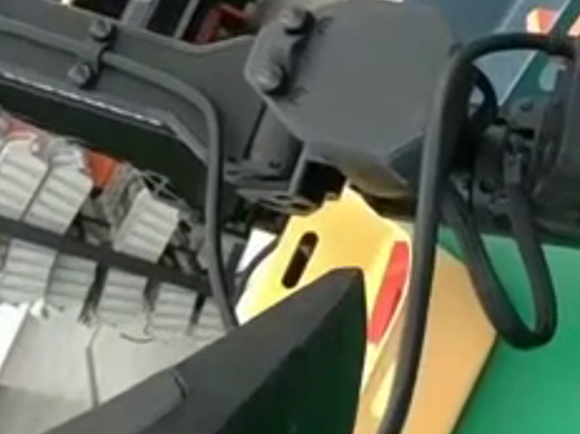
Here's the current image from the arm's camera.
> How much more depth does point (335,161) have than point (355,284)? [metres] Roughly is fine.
0.19 metres
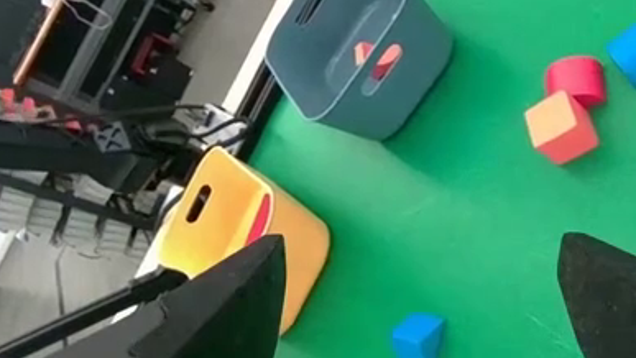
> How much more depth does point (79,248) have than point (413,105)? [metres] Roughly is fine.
2.14 metres
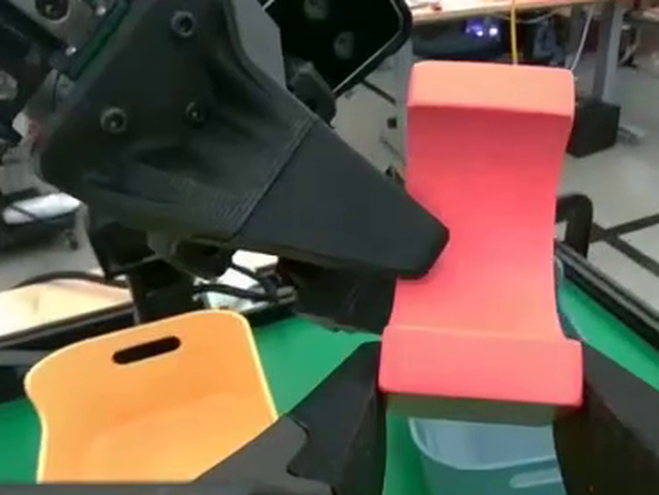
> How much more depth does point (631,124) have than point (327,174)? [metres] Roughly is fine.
2.90 metres
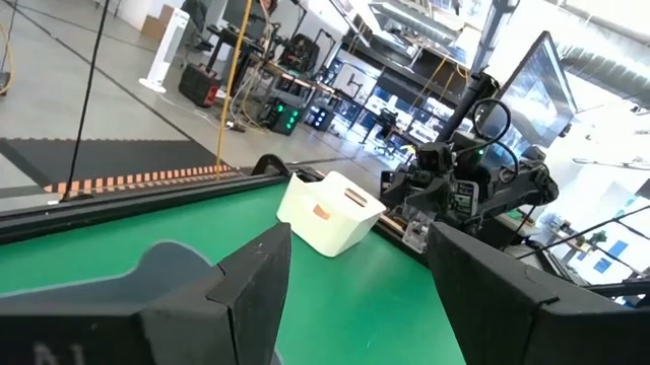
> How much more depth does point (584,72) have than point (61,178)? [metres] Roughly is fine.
1.67 metres
